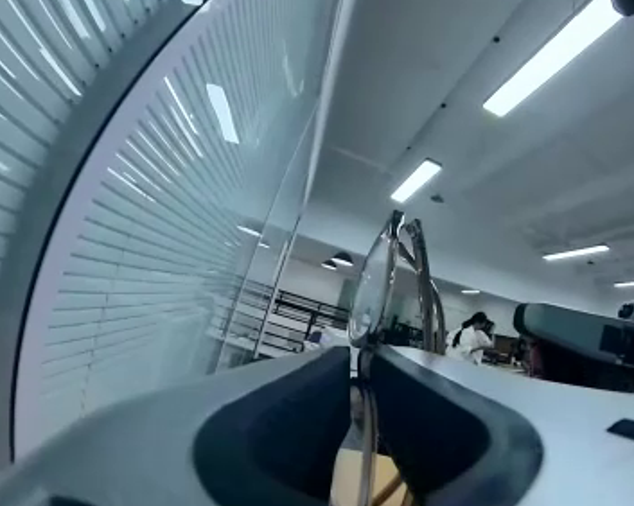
Operator: Out of the surface at 415,139 and the surface at 510,2, which is closer in?
[A] the surface at 415,139 [B] the surface at 510,2
Robot: B
Operator: Which is at a greater distance from the camera, the surface at 442,9 or the surface at 467,228?
[A] the surface at 467,228 [B] the surface at 442,9
Robot: A
Operator: Compared to the surface at 227,280, how much farther from the lens is the surface at 532,15?
[A] 5cm [B] 20cm [C] 8cm [D] 13cm
Robot: B
Operator: Could you estimate how far the surface at 478,192 is from the camera?
[A] 421cm [B] 887cm
Robot: A
Operator: Measure the surface at 467,228 to the surface at 478,192, straight line.
[A] 93cm [B] 41cm [C] 62cm
Robot: A
Operator: What is the Euclidean distance between the surface at 227,280 and the surface at 510,2?
[A] 270cm [B] 145cm [C] 500cm [D] 928cm
Robot: A
Operator: What's the as-the-crow-flies distance from the surface at 442,9 to the surface at 532,15?
[A] 42cm [B] 150cm [C] 22cm [D] 80cm
Robot: D
